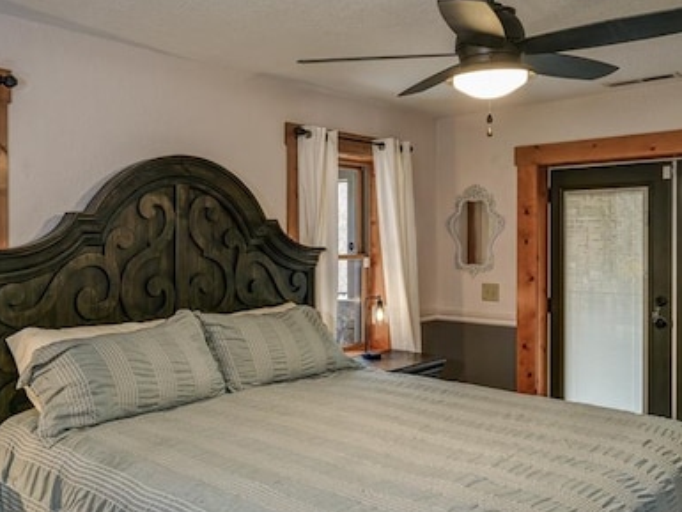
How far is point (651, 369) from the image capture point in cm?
464

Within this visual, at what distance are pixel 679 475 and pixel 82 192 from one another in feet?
8.56

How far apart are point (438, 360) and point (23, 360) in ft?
8.70

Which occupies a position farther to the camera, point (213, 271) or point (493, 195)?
point (493, 195)

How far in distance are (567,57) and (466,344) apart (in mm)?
3041

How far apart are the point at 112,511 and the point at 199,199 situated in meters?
1.87

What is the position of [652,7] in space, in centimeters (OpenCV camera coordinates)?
(128, -103, 299)

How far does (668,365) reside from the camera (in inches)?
180

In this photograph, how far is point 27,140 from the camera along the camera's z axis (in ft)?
9.48

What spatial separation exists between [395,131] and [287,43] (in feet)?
5.86

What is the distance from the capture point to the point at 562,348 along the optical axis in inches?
197

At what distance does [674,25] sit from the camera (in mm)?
2213

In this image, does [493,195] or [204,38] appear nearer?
[204,38]

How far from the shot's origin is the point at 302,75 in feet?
13.0

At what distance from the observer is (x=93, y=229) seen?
298 cm

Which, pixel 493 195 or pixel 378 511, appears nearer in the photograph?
pixel 378 511

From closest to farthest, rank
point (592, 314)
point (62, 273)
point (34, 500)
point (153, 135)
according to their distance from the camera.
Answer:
point (34, 500) < point (62, 273) < point (153, 135) < point (592, 314)

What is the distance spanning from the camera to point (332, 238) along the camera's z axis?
14.0 ft

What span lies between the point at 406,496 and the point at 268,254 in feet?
7.21

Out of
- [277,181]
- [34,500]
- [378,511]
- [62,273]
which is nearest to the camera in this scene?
[378,511]

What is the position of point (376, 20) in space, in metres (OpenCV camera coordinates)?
(0.15, -1.02, 3.01)

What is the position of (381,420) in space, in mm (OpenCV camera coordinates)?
(148, 615, 2574)

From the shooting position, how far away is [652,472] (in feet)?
7.07
